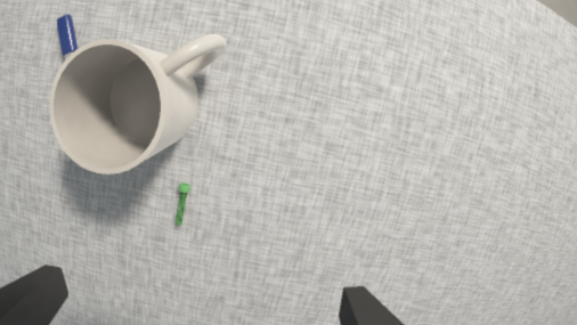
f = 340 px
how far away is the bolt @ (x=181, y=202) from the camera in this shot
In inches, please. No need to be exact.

Roughly 10 inches

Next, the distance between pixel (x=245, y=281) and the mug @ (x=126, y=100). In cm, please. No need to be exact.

Roughly 18 centimetres

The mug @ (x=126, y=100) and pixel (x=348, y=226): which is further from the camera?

Pixel (x=348, y=226)

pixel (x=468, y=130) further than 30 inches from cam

No

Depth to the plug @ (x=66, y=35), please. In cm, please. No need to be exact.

Roughly 22 centimetres

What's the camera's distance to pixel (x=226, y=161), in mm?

Roughly 257 millimetres

